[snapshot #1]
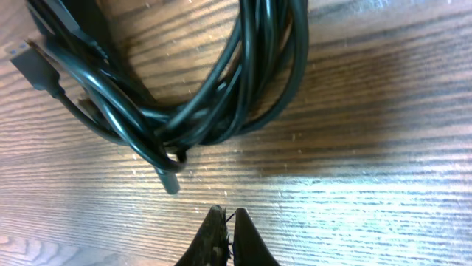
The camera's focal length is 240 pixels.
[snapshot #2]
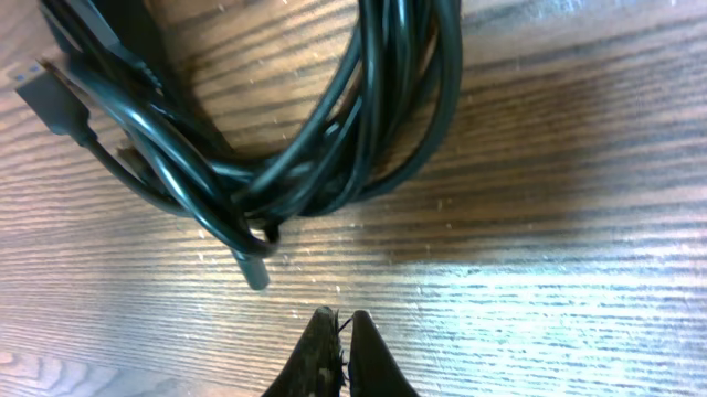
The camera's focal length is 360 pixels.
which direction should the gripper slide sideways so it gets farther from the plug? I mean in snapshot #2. right
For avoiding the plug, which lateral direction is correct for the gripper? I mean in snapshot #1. right
